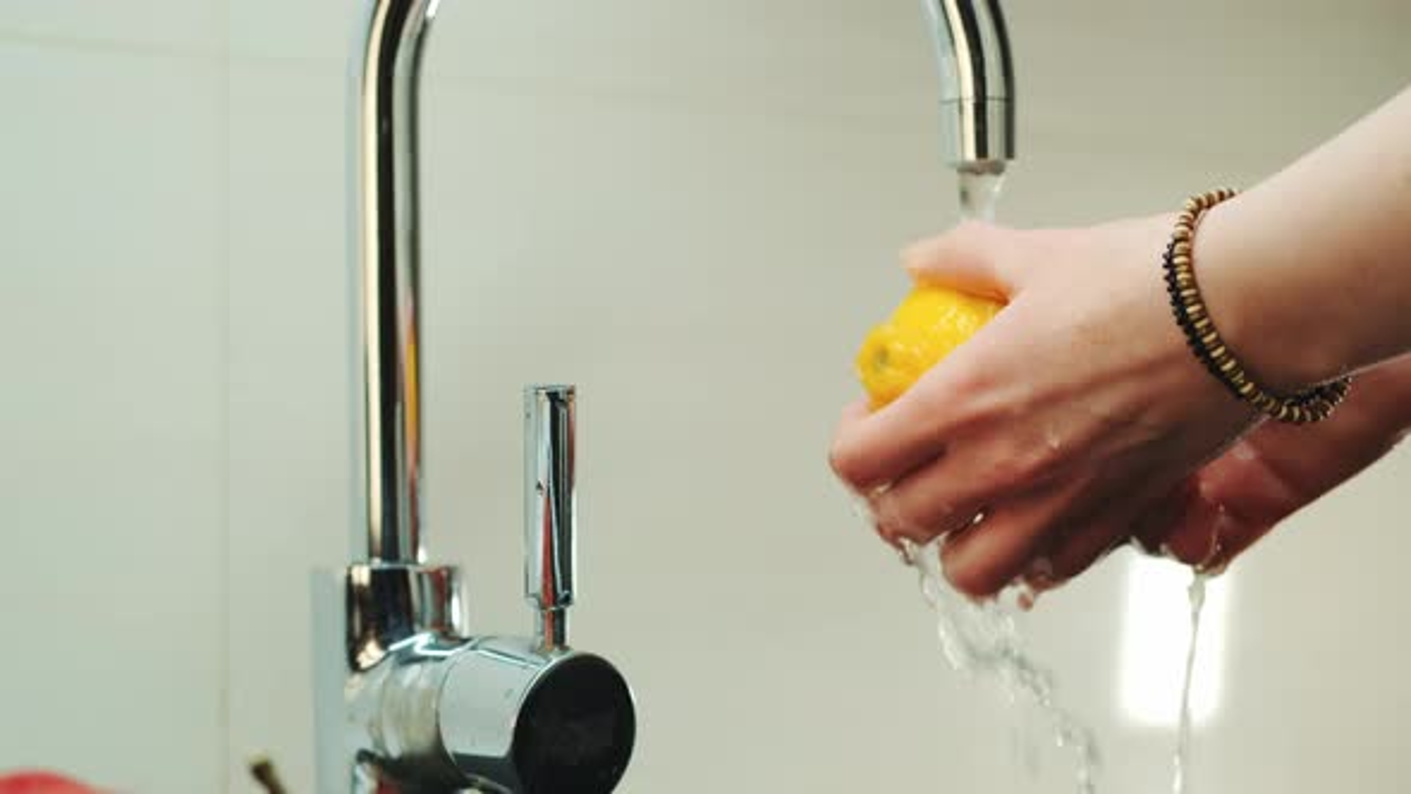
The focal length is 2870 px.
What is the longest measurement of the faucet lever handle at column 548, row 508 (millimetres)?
Around 74mm, longest side.
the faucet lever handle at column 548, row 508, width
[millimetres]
My estimate is 14mm.
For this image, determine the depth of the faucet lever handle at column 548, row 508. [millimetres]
Looks like 811mm.
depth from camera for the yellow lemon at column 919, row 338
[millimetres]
Roughly 851mm from the viewpoint.
